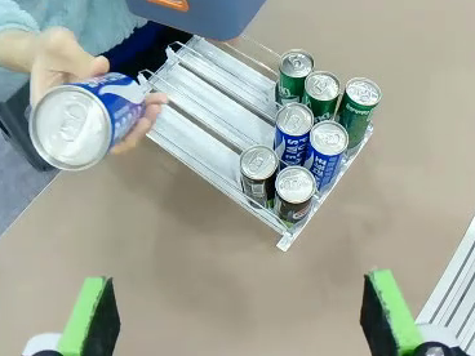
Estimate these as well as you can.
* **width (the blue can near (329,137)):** 1.8 inches.
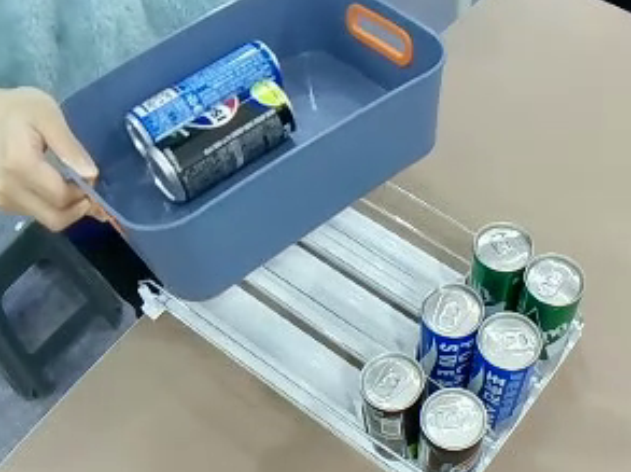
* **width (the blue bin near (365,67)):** 12.0 inches.
